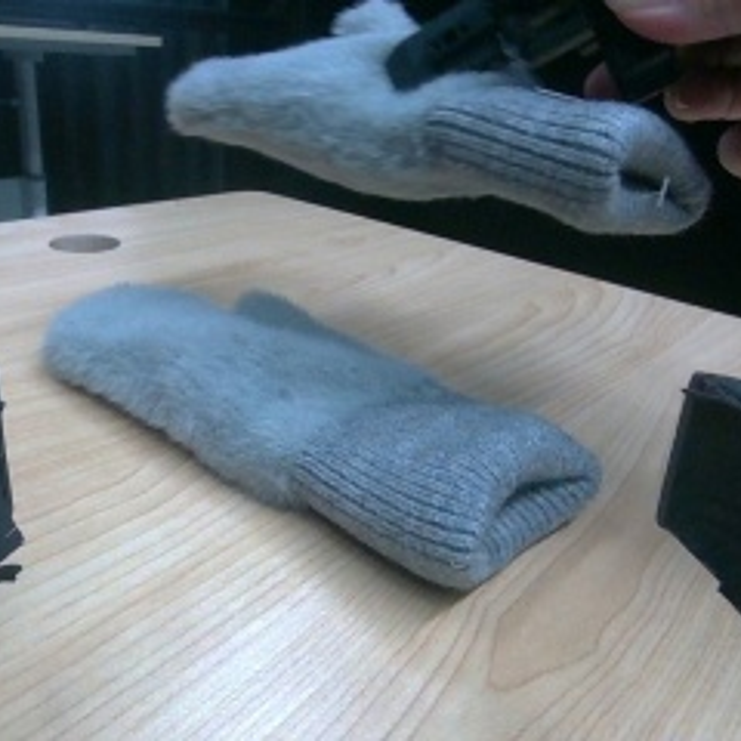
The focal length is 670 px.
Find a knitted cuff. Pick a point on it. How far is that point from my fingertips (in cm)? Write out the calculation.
Where the fingertips would meet: pixel (329, 415), depth: about 11.4 cm
Knitted cuff: pixel (452, 480), depth: about 18.1 cm
Ahead = object depth - fingertip depth = 18.1 - 11.4 = 6.7 cm
Right of the fingertips: about 3.9 cm
Down from the fingertips: about 2.2 cm
Distance = sqrt(ahead^2 + right^2 + down^2) = sqrt(6.7^2 + 3.9^2 + 2.2^2) = 8.1 cm
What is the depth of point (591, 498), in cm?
22.4
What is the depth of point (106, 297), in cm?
30.4
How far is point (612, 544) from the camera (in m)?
0.21
